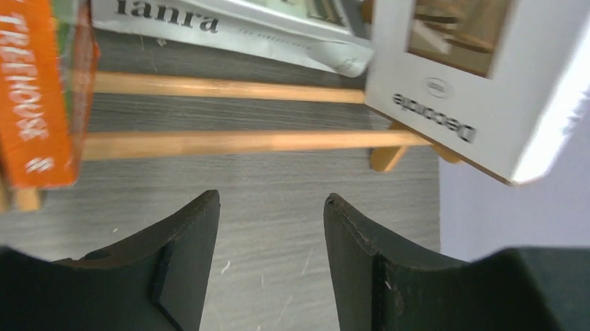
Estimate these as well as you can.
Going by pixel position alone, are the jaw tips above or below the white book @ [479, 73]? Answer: In the picture, the jaw tips are below the white book @ [479, 73].
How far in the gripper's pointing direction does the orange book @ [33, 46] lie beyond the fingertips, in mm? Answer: About 8 millimetres, forward only.
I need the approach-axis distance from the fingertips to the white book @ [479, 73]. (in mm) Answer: 107 millimetres from the fingertips.
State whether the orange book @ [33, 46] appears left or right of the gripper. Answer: My answer: left.
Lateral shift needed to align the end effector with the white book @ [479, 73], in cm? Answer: I'd say 14.7 centimetres to the right.
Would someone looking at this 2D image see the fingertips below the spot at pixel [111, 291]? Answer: No.
